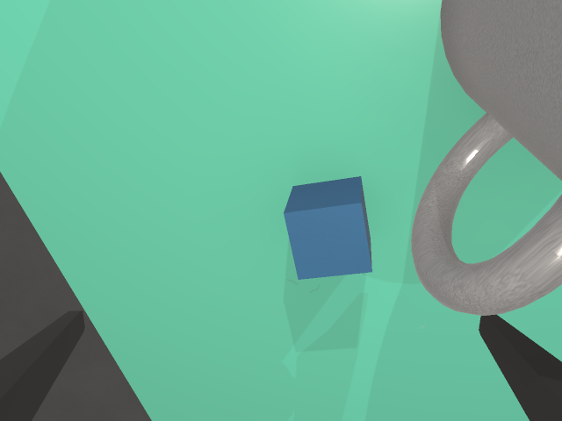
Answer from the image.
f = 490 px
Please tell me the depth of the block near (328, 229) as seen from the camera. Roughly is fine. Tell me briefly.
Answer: The block near (328, 229) sits 0.15 metres from the camera.
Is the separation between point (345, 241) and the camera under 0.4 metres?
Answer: Yep.
